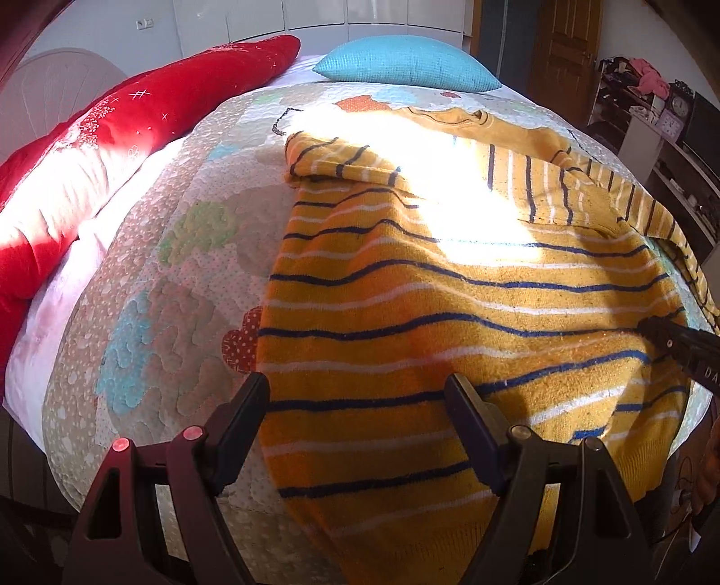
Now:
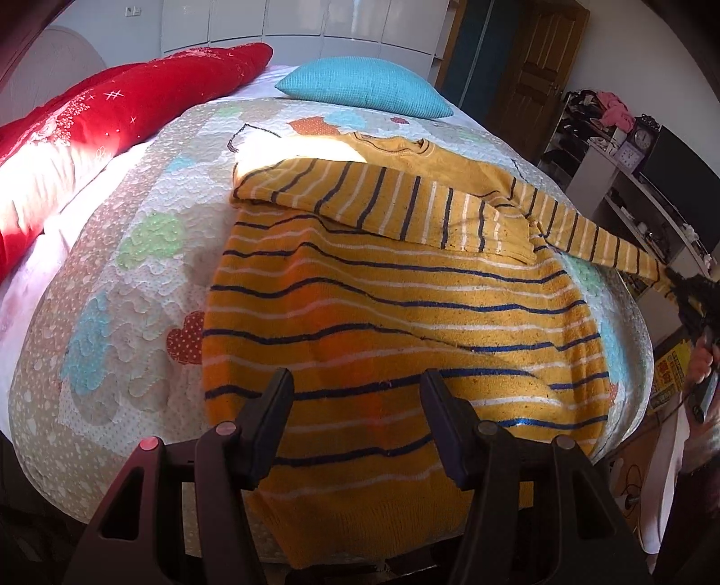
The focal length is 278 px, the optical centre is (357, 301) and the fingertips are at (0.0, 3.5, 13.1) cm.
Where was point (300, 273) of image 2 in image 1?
[380, 253]
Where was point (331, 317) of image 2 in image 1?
[424, 304]
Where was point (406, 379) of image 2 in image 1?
[524, 376]
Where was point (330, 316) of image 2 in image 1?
[423, 302]
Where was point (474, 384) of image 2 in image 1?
[586, 377]
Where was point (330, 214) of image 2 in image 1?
[406, 187]
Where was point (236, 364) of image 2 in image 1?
[306, 370]
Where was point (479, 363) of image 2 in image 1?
[591, 352]
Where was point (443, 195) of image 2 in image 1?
[521, 164]
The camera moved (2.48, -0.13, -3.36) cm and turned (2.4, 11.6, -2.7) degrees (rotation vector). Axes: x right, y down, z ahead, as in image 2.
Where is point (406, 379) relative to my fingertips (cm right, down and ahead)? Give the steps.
Match in image 1: (524, 376)
Lens distortion: too large to triangulate
Depth by eye: about 15.3 cm
Right of the camera: about 2.8 cm
Down from the camera: about 4.5 cm
From the fingertips = (right, down, depth) - fingertips = (2.8, 4.5, 15.3) - (0.0, 3.5, 13.1) = (2.8, 1.0, 2.2) cm
If I closed now, would that point be between the fingertips? no
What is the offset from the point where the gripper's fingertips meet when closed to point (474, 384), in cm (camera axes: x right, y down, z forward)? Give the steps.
Match in image 1: (586, 377)
Lens distortion: too large to triangulate
Depth by eye: about 15.6 cm
Right of the camera: about 7.3 cm
Down from the camera: about 5.2 cm
From the fingertips = (right, down, depth) - fingertips = (7.3, 5.2, 15.6) - (0.0, 3.5, 13.1) = (7.3, 1.7, 2.5) cm
If I closed now, would that point be between the fingertips? no
